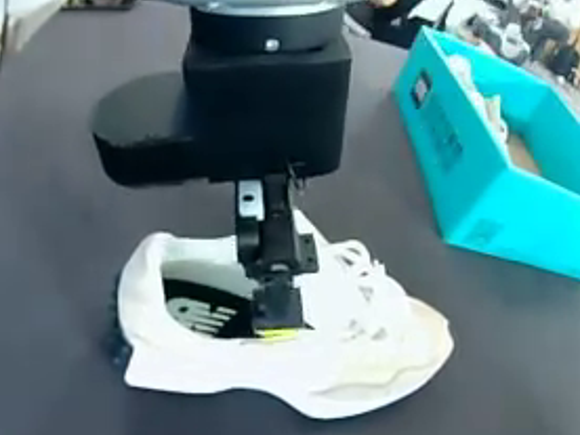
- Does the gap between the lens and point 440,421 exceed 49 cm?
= no
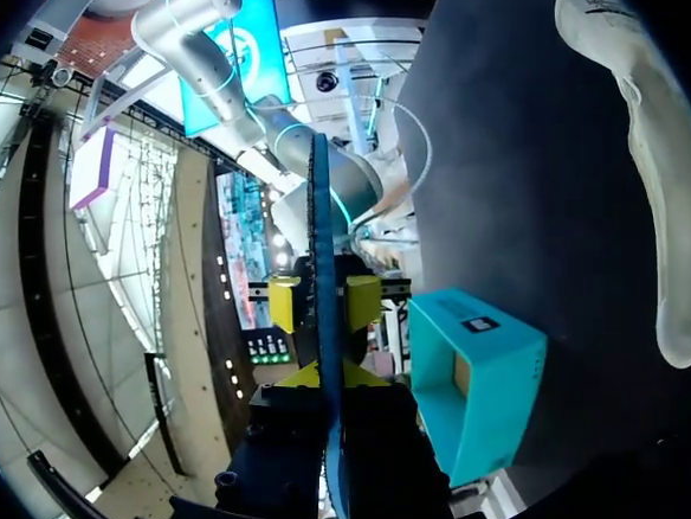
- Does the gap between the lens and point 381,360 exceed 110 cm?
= yes
